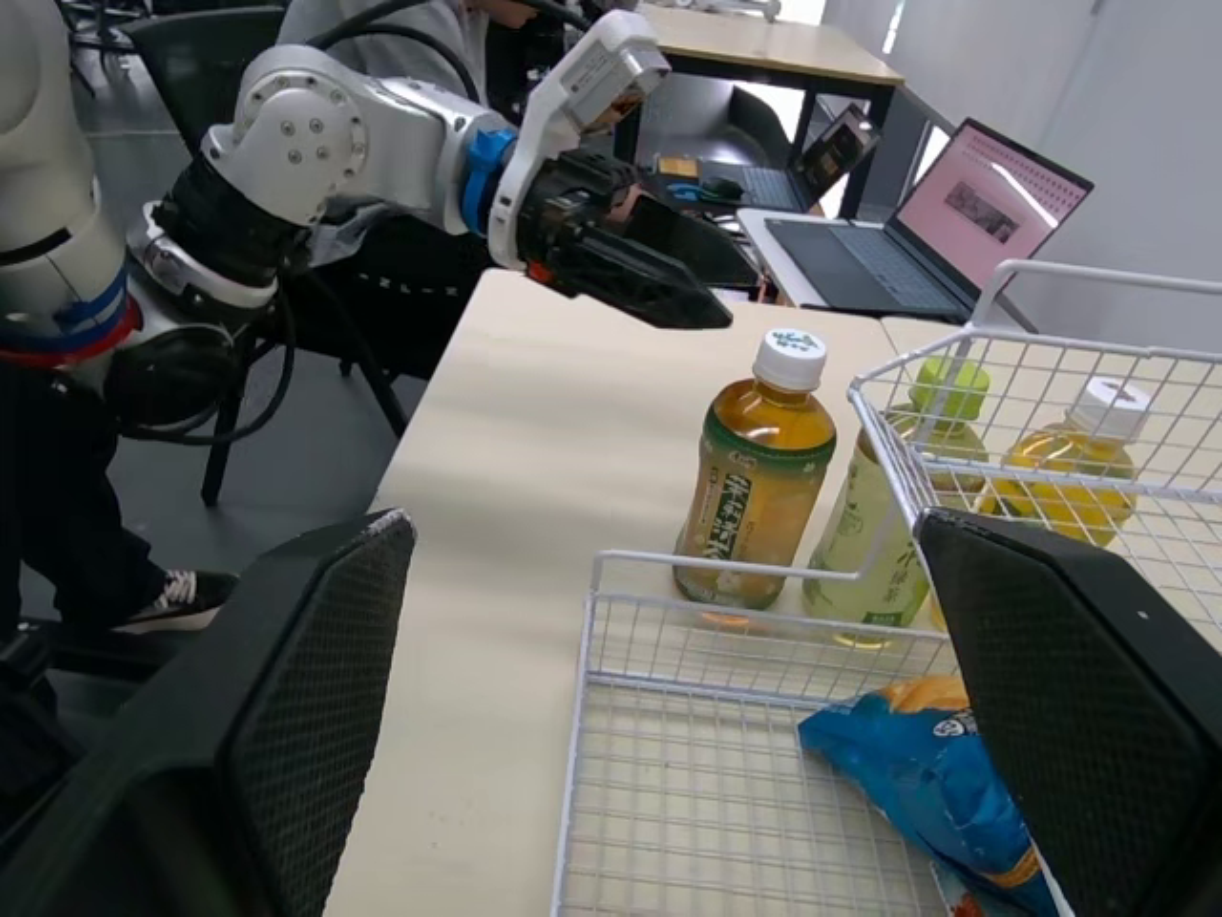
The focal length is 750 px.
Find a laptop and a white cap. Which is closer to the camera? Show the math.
Laptop: at (990, 199), depth ≈ 104.4 cm
White cap: at (791, 358), depth ≈ 31.7 cm
Compare the depths: 31.7 < 104.4
Closer to the camera: white cap
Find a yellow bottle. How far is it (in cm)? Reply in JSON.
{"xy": [770, 434], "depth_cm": 33.2}
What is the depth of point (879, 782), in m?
0.27
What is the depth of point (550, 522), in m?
0.43
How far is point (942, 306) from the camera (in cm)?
101.3
